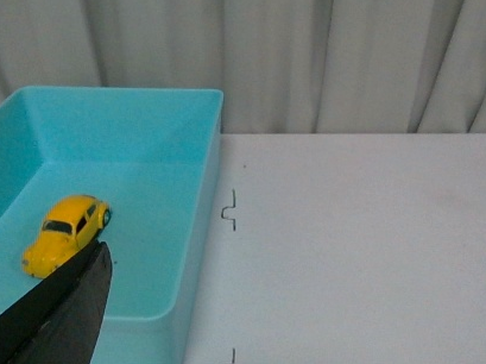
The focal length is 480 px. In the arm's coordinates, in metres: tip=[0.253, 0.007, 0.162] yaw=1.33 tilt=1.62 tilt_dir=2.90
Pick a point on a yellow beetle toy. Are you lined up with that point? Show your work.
Yellow beetle toy: at (64, 233)
Going straight down, the gripper lands: below the image
Gap right in the image ≈ -0.169 m
Gap up in the image ≈ 0.251 m
Image right, in the arm's axes = (cos(yaw), sin(yaw)) = (cos(1.33), sin(1.33)) = (0.238, 0.971)
Image up, in the arm's axes = (-sin(yaw), cos(yaw)) = (-0.971, 0.238)
Move = gap right × image right + gap up × image up = -0.169 × (0.238, 0.971) + 0.251 × (-0.971, 0.238) = (-0.284, -0.104) m
Goal = tip + move = (0.253, 0.007) + (-0.284, -0.104) = (-0.031, -0.097) m
Distance to move = √((-0.284)² + (-0.104)²) = 0.302 m
Lined up (within 0.02 m)? 0.302 ≥ 0.02, so no
